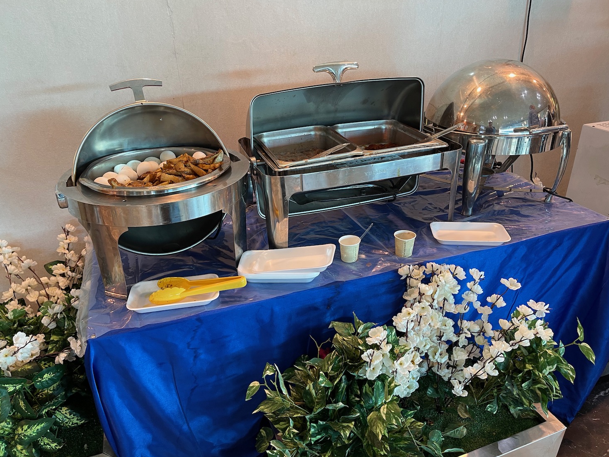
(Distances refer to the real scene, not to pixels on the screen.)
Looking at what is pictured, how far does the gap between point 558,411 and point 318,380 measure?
3.72 ft

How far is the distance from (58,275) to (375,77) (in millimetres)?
1535

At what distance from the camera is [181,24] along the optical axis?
1.51 metres

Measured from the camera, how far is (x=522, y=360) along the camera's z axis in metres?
1.24

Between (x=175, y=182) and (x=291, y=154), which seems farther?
(x=291, y=154)

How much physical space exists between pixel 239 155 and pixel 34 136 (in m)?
0.80

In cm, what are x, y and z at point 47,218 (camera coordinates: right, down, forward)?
(-101, -4, 161)

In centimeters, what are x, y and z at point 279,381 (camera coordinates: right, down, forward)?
(-7, 41, 109)

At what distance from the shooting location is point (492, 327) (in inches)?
56.8

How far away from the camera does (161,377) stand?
109 cm

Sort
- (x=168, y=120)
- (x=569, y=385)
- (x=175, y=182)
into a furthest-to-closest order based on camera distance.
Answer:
(x=569, y=385)
(x=168, y=120)
(x=175, y=182)

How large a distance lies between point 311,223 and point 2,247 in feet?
3.50

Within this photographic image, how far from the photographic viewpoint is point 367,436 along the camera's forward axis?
1.04 m

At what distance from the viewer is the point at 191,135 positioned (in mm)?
1358

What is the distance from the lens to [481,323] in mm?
1240

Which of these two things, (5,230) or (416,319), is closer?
(416,319)

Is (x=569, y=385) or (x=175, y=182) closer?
(x=175, y=182)

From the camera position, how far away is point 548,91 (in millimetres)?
1430

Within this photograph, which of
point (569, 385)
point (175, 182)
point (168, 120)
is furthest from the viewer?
point (569, 385)

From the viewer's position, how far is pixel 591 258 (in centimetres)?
143

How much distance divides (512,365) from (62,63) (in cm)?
179

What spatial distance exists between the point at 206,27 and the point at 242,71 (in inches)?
8.0

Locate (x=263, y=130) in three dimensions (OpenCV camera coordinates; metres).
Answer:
(-0.15, -0.35, 1.47)
